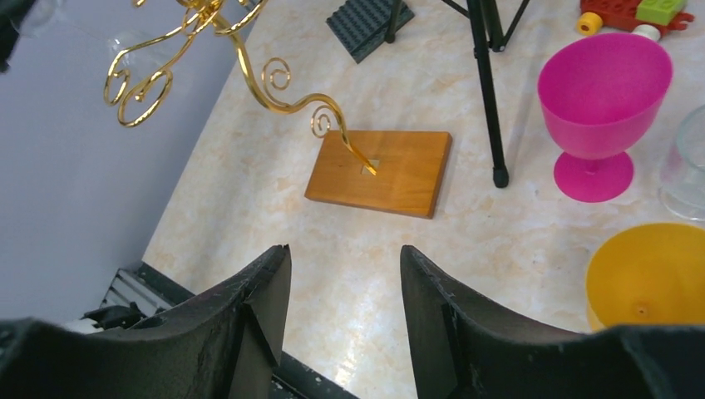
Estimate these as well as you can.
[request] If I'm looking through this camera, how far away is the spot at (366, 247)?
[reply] 51.0 cm
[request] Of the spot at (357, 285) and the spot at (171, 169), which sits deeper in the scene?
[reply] the spot at (171, 169)
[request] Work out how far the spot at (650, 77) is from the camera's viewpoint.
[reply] 26.8 cm
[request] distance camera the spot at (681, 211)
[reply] 33.7 cm
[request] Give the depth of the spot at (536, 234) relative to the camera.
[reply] 40.4 cm
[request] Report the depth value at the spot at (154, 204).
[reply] 84.3 cm
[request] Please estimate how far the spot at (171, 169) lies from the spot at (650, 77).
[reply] 88.7 cm
